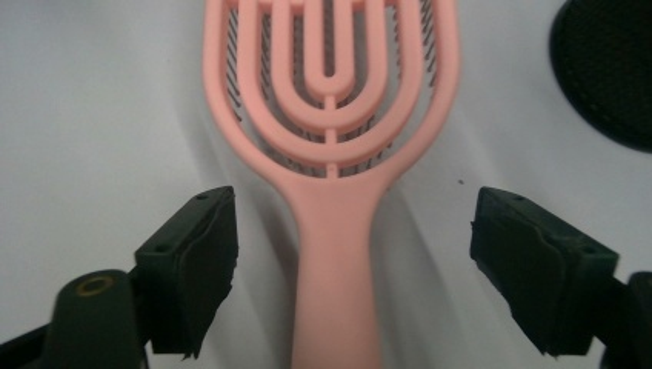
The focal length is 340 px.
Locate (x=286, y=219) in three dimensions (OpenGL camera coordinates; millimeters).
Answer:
(-14, -12, -120)

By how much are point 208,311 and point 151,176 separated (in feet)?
0.226

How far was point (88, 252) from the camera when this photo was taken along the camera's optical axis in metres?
0.113

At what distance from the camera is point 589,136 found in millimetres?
136

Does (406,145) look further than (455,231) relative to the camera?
No

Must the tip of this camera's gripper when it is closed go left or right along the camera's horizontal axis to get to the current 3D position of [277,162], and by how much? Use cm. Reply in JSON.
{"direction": "left", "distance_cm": 2.3}

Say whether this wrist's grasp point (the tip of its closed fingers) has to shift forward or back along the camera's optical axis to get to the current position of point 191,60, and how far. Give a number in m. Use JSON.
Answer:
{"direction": "forward", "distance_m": 0.020}

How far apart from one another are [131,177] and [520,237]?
0.123m

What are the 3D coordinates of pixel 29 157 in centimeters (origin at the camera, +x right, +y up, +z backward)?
(-10.6, 1.0, -11.9)

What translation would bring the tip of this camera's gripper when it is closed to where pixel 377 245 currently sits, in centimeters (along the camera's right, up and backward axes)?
(1.0, -1.5, -0.7)

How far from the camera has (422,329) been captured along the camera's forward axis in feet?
0.374

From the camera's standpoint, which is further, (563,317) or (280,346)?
(280,346)

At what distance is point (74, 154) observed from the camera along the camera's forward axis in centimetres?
12.0

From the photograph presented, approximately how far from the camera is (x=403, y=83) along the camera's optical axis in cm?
9.6

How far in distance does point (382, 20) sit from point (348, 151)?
4.1 centimetres

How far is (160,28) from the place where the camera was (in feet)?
0.441

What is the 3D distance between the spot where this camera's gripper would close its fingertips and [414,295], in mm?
40

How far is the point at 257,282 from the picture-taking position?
11.4cm

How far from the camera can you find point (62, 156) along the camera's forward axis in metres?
0.120

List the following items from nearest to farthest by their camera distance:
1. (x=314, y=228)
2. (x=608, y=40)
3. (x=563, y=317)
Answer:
(x=563, y=317) < (x=314, y=228) < (x=608, y=40)

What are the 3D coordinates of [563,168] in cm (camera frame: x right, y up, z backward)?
(9.5, 0.6, -13.2)

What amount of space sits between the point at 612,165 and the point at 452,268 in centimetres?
8.1

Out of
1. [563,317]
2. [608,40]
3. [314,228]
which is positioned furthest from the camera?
[608,40]

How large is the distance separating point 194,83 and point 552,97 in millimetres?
147

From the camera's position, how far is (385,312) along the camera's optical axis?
0.115m

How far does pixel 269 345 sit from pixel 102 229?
0.070 meters

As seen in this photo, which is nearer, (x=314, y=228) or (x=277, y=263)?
(x=314, y=228)
